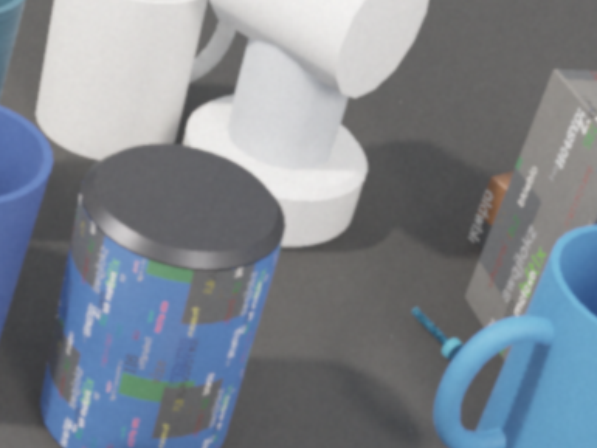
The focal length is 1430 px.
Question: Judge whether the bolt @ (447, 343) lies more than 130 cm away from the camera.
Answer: nope

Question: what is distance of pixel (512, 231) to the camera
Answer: 65.1 cm

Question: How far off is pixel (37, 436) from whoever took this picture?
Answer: 55.0 cm

